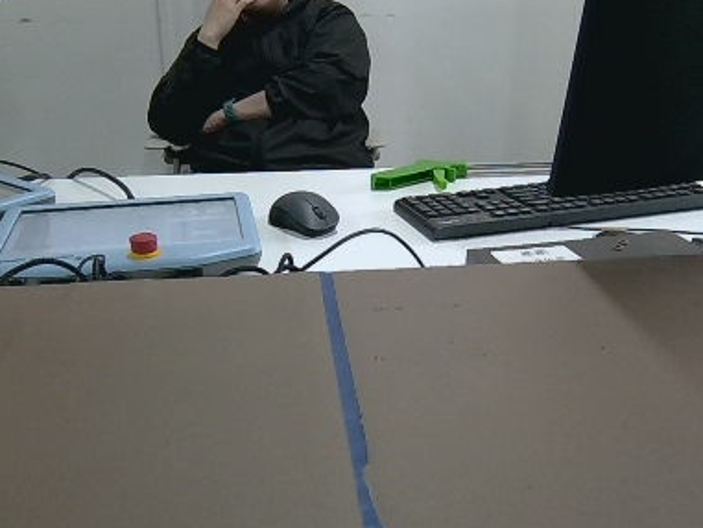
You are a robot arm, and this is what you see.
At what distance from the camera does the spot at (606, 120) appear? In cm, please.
Around 73.2 centimetres.
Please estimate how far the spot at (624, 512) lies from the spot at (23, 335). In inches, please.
Around 15.8 inches.
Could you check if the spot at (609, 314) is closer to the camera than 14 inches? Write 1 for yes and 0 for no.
0
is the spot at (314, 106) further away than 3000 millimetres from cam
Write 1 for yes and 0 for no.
0
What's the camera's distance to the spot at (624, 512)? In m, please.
Around 0.399 metres.
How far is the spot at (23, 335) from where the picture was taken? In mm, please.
Around 580 millimetres.
